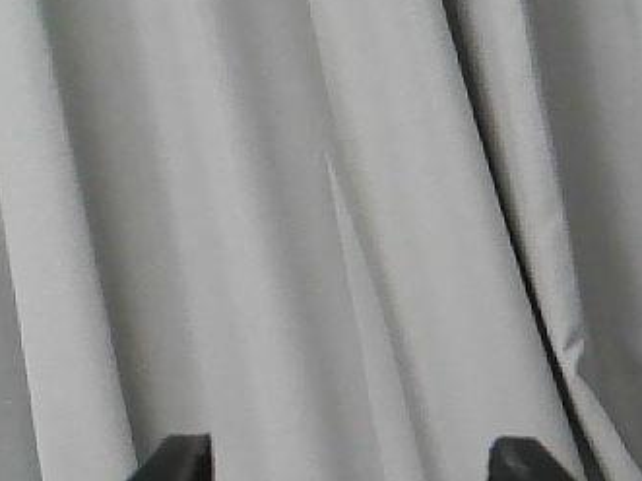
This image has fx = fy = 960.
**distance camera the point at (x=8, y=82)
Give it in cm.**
That's 77.0 cm.

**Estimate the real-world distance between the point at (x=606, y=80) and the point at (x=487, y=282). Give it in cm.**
Just about 19.2 cm.

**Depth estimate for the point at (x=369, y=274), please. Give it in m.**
It's roughly 0.798 m from the lens.

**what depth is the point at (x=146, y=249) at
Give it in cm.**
Close to 79.9 cm.

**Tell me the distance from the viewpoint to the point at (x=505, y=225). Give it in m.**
It's 0.772 m away.

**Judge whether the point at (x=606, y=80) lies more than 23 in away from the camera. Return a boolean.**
true

